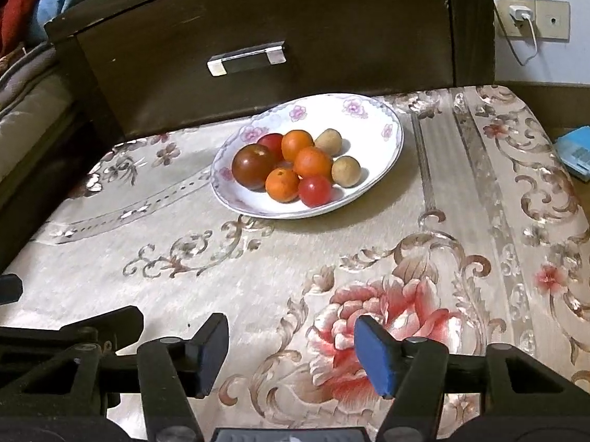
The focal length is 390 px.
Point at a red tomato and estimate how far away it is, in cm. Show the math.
Pixel: (315, 189)
Edges: (299, 193), (332, 189)
Apparent size = sqrt((332 - 299)**2 + (193 - 189)**2) = 33 px
Actual size ~ 2.7 cm
Distance = focal length * actual size / apparent size = 390 * 2.7 / 33 = 31.9 cm
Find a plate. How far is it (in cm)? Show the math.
Pixel: (367, 123)
Edges: (212, 190), (400, 125)
Apparent size = sqrt((400 - 212)**2 + (190 - 125)**2) = 199 px
Actual size ~ 17.6 cm
Distance = focal length * actual size / apparent size = 390 * 17.6 / 199 = 34.5 cm
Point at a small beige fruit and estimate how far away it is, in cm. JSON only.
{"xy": [347, 168], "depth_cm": 31.2}
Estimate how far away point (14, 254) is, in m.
0.382
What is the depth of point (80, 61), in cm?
42.9
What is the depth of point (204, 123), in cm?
47.9
